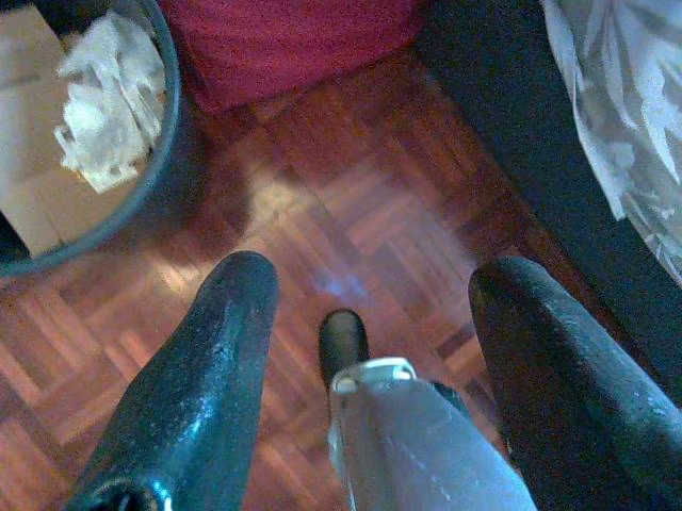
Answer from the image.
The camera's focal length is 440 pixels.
Which is closer to the camera if you compare the spot at <650, 258> and the parquet floor at <352, 213>?
1) the parquet floor at <352, 213>
2) the spot at <650, 258>
2
How far back from the lens is the spot at <416, 69>?
1) 0.650 m
2) 0.344 m
1
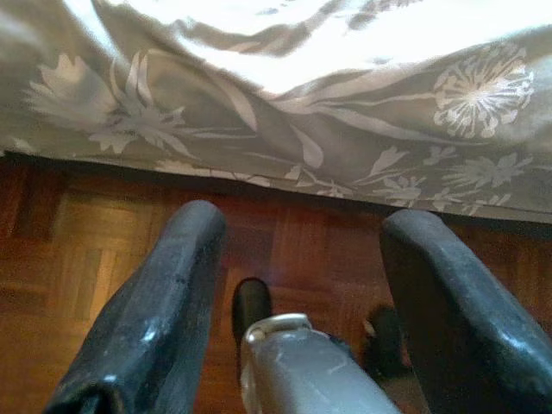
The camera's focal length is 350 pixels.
Which is closer to the camera if you compare the wood parquet floor at <77, 258> and the sheet at <285, 130>?
1) the sheet
2) the wood parquet floor
1
How far back from the lens is the spot at <467, 285>?
1) 0.037 m
2) 0.022 m
3) 0.064 m
4) 0.013 m
3
